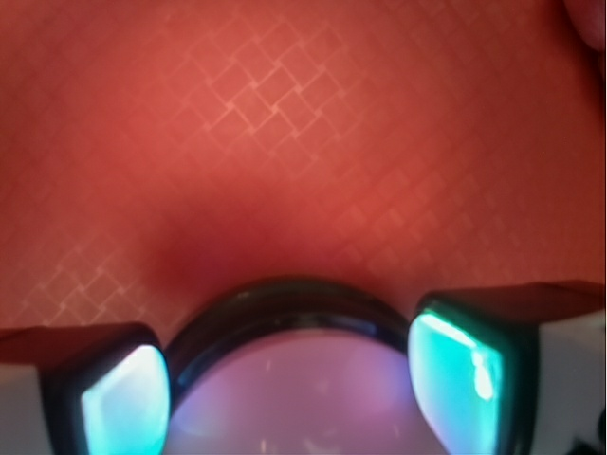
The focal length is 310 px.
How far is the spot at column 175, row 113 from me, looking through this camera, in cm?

~7.9cm

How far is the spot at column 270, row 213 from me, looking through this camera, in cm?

~8.7cm

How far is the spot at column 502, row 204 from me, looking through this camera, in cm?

~9.6cm

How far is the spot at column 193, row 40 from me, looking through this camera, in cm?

~7.6cm

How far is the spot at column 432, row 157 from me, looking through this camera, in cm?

~9.0cm

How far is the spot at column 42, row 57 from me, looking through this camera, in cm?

~7.2cm

